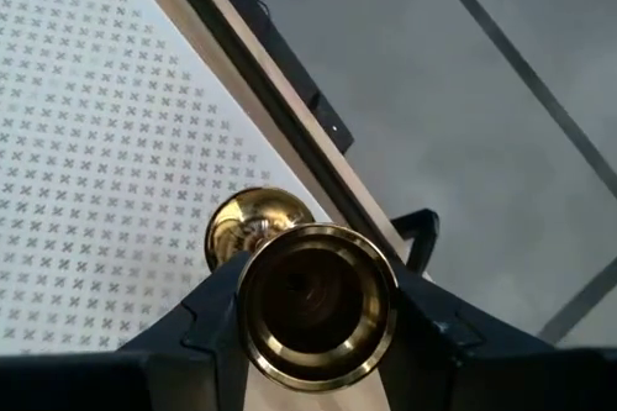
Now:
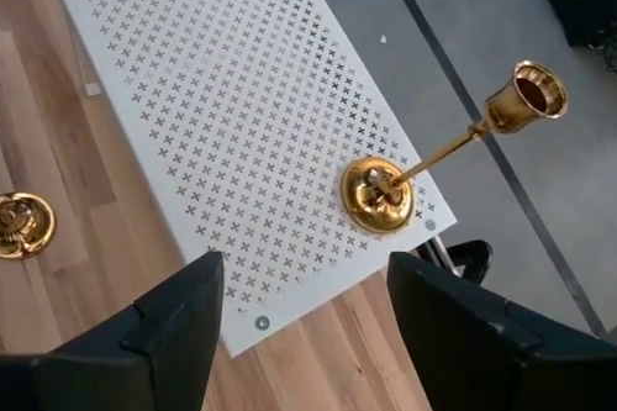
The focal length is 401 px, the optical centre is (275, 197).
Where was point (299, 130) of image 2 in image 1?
[121, 175]
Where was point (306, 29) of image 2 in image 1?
[120, 35]
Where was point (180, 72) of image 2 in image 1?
out of view
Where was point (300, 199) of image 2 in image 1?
[130, 263]
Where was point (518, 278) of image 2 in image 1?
[545, 185]
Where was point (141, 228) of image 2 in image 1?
hidden
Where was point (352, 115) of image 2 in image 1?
[191, 135]
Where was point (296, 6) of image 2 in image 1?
[104, 8]
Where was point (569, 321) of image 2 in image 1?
[607, 219]
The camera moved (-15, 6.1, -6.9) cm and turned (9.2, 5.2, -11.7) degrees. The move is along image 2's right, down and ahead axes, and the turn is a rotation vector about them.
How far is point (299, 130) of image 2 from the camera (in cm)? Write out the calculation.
In image 1: (121, 175)
Lens distortion: small
Without the rotation = (121, 175) rotated by (-9.2, -5.2, 11.7) degrees = (80, 204)
Disparity in x = 80 - 299 = -219 px
Pixels from centre = 80 - 275 = -195 px
Depth = (focal length * move right - pixels from centre * move ahead) / disparity = (401 * (-15) - (-195) * (-6.9)) / (-219) = (-6015 - 1345.5) / (-219) = -7360.5 / (-219) = 33.6 cm
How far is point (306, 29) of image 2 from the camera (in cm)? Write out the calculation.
In image 1: (120, 35)
Lens distortion: small
Without the rotation = (120, 35) rotated by (-9.2, -5.2, 11.7) degrees = (116, 71)
Disparity in x = 116 - 306 = -190 px
Pixels from centre = 116 - 275 = -159 px
Depth = (focal length * move right - pixels from centre * move ahead) / disparity = (401 * (-15) - (-159) * (-6.9)) / (-190) = (-6015 - 1097.1) / (-190) = -7112.1 / (-190) = 37.4 cm
